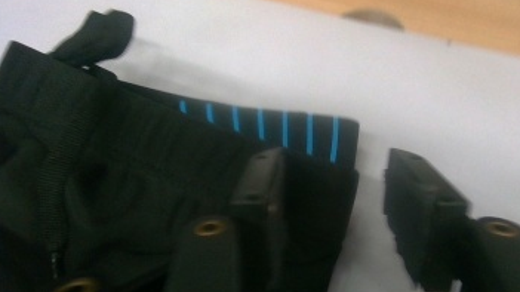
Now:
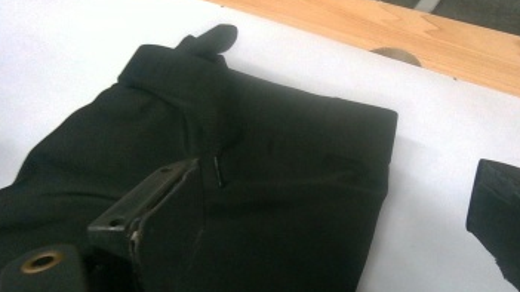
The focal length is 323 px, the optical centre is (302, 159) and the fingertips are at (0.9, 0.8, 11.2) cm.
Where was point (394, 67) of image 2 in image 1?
[370, 39]
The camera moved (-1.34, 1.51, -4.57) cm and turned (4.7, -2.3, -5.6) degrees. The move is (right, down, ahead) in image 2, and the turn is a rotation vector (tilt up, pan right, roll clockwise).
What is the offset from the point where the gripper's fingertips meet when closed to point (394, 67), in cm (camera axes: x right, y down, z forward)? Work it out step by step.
Match in image 1: (370, 39)
Lens distortion: small
Corrected for the turn = (370, 39) rotated by (-4.7, 2.3, 5.6) degrees = (392, 75)
Disparity in y = 75 − 67 = 8 px, too small to triangulate
Estimated depth ≈ 22.9 cm
Right of the camera = (x − centre x) × depth / focal length = (394 − 302) × 22.9 / 323 = 6.5 cm
Down from the camera = (y − centre y) × depth / focal length = (67 − 159) × 22.9 / 323 = -6.5 cm
From the fingertips = (right, down, depth) − fingertips = (6.5, -6.5, 22.9) − (0.9, 0.8, 11.2) = (5.6, -7.3, 11.7) cm
Between the fingers? no
